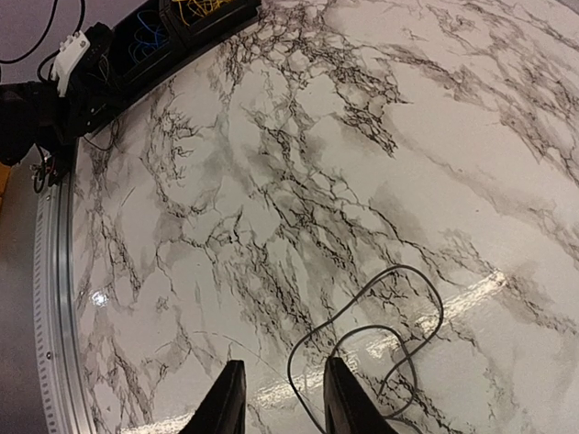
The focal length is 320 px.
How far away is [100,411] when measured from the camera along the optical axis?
24.6 centimetres

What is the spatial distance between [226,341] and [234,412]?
16.1cm

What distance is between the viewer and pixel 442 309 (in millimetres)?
178

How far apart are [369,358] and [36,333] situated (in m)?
0.449

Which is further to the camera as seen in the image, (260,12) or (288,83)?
(260,12)

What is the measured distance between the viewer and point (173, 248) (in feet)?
0.933

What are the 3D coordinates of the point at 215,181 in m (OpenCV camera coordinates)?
(-0.071, -0.034, 0.296)

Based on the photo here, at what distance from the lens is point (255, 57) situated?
353mm

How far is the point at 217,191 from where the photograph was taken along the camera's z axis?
11.40 inches

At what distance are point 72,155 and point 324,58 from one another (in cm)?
44.7

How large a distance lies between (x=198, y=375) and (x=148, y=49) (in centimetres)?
48.8

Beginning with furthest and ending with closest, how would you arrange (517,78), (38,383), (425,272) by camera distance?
1. (38,383)
2. (517,78)
3. (425,272)

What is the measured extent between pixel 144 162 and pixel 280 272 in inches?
9.18

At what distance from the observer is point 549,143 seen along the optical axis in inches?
7.42

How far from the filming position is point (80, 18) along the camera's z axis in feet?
1.516

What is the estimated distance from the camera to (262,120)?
0.303 m

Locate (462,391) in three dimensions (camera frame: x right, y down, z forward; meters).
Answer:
(0.109, 0.109, 0.158)

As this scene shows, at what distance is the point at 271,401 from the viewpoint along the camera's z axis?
7.87 inches

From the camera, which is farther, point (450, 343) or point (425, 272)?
point (425, 272)

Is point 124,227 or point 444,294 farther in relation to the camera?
point 124,227

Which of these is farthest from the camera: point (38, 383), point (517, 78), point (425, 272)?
point (38, 383)

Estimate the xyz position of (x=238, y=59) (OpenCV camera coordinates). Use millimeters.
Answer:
(-65, -200, 365)

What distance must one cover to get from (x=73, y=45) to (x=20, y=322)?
16.74 inches
